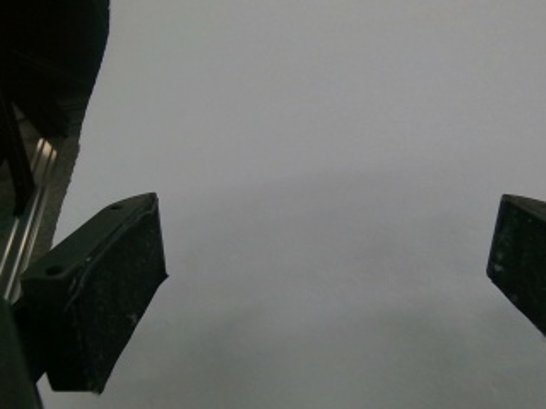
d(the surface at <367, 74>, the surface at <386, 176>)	8.0cm
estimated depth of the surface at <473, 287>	14.6cm
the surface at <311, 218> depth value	17.4cm
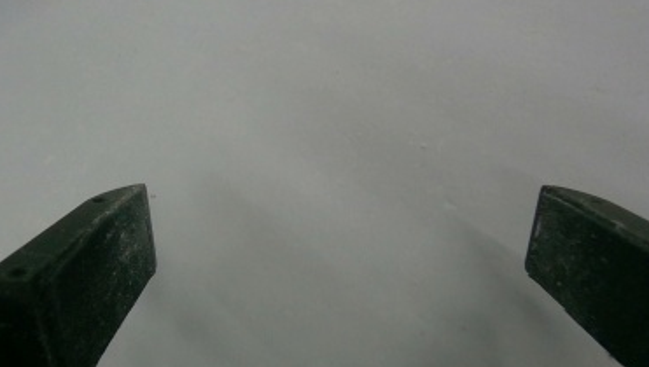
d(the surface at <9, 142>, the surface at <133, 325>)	8.3cm
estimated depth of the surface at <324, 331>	10.2cm
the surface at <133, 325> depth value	10.3cm
